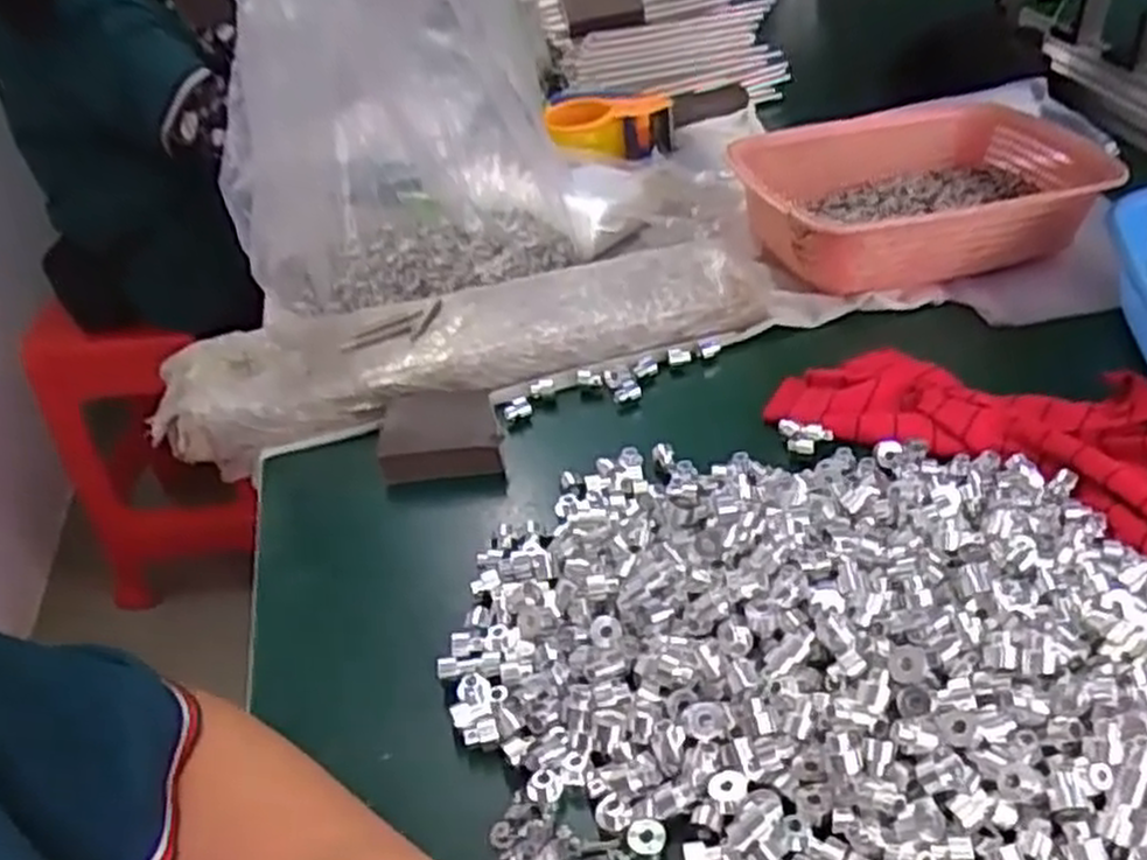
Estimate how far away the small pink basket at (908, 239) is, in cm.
80.2
